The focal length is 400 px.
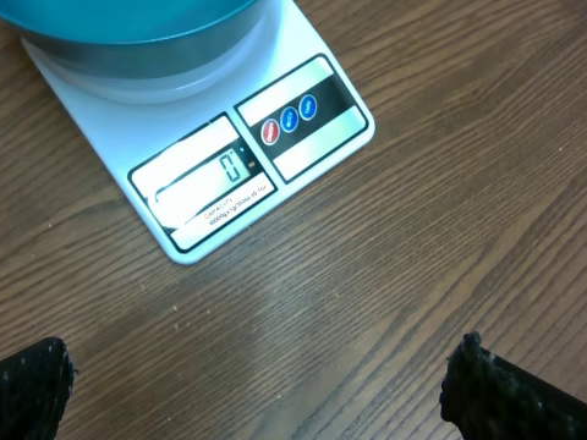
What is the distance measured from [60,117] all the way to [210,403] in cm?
19.3

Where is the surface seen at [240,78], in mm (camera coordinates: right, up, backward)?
(-32, 83, -233)

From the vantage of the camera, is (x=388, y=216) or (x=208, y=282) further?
(x=388, y=216)

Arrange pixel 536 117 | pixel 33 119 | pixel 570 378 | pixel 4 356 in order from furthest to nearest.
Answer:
pixel 536 117, pixel 570 378, pixel 33 119, pixel 4 356

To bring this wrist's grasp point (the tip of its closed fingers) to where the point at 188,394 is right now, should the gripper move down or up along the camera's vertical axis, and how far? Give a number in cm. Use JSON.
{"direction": "down", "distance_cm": 6.6}

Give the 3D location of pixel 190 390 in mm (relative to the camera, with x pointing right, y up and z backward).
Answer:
(-59, -98, -223)

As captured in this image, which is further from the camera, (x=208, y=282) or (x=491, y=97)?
(x=491, y=97)

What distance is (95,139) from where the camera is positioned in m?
0.21

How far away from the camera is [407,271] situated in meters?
0.26

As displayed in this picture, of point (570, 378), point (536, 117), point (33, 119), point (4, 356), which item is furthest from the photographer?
point (536, 117)

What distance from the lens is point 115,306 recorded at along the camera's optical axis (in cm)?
22.2

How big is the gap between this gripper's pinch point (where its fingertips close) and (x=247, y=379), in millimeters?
149

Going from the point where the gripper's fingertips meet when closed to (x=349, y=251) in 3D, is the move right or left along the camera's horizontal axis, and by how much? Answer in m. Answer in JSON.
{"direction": "right", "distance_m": 0.042}

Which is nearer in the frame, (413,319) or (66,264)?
(66,264)

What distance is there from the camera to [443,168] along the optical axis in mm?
275

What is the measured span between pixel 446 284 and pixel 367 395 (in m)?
0.09

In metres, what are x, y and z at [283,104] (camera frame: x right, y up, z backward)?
(-0.007, 0.069, -0.239)

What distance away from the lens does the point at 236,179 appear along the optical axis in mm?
229

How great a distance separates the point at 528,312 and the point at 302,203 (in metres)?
0.17

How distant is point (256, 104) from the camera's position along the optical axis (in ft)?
0.77

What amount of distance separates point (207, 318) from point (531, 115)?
26.5cm

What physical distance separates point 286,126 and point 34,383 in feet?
0.62

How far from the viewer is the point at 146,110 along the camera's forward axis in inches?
8.65

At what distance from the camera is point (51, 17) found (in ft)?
0.64

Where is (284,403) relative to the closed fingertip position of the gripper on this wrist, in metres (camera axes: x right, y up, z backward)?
(0.002, -0.074, -0.137)

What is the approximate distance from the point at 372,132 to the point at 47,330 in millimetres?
225

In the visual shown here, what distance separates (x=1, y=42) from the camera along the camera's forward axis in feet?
0.76
